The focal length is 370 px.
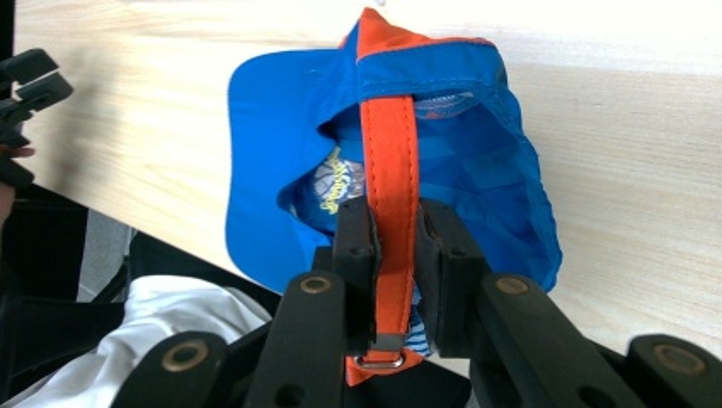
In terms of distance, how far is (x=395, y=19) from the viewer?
9.40 inches

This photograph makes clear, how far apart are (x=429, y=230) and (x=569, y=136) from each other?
0.494 ft

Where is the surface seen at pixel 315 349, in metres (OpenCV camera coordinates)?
(-0.007, 0.022, 0.055)

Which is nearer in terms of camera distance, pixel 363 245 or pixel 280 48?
pixel 363 245

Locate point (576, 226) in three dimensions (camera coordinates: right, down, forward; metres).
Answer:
(0.117, 0.013, 0.199)

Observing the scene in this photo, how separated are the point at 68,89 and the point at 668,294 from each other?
501 millimetres

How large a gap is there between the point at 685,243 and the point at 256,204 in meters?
0.271

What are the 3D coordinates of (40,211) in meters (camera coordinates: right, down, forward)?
(-1.044, 0.026, 1.197)

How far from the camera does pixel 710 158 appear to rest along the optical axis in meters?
0.172

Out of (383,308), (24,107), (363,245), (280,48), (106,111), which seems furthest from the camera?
(106,111)

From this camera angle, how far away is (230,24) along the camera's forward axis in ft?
1.010

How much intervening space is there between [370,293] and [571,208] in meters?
0.167

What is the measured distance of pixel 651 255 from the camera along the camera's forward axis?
18.4 cm

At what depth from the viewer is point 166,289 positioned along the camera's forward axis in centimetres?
46.8

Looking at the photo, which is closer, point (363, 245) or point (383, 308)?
point (363, 245)

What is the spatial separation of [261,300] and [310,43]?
293 millimetres

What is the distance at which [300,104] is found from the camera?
0.868 ft

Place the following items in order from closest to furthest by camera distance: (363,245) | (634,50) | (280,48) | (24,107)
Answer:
(363,245) → (634,50) → (280,48) → (24,107)

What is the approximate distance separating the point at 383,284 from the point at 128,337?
0.411 metres

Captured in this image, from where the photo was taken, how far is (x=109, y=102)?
39.6cm

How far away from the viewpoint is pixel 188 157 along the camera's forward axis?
341mm

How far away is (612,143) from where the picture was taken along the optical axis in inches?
7.45

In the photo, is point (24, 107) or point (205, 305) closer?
point (24, 107)
